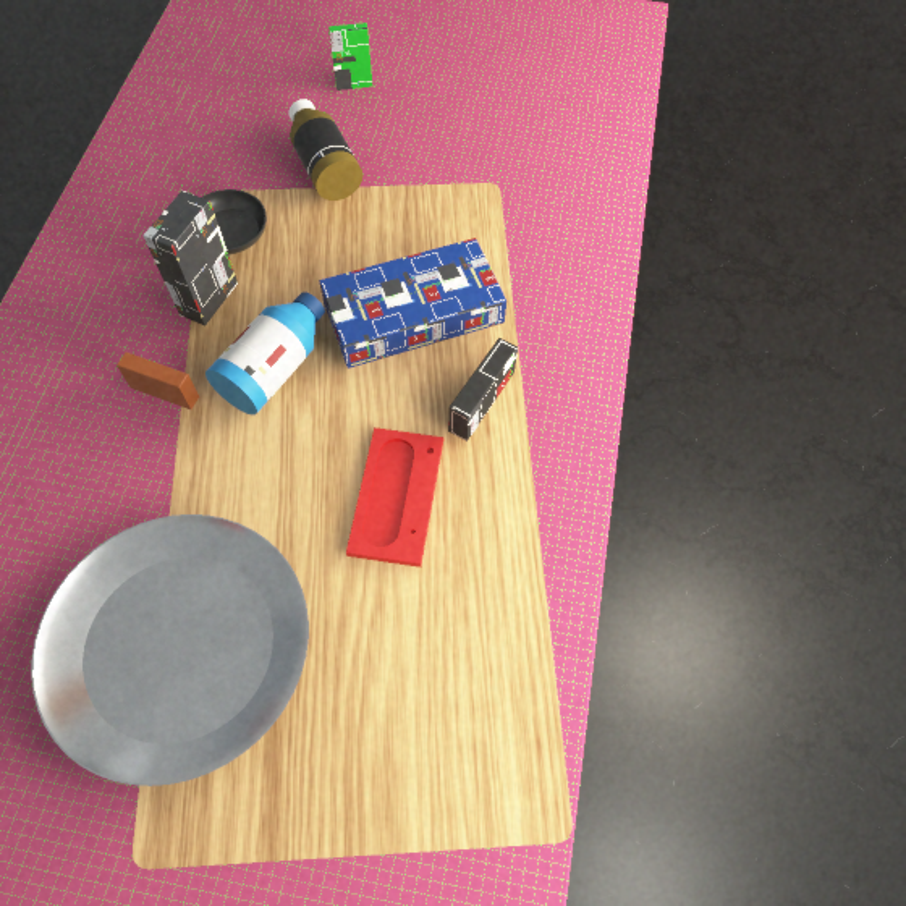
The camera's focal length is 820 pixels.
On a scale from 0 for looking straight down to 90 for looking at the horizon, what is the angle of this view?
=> approx. 27 deg
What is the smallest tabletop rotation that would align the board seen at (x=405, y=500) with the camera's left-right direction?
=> approx. 81 deg
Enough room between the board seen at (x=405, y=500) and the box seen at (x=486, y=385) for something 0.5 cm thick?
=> yes
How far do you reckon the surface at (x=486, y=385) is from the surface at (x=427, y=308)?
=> approx. 11.0 cm
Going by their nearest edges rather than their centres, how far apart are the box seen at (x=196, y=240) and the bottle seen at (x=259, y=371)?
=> approx. 6.0 cm
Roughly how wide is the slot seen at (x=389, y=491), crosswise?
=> approx. 3.3 cm
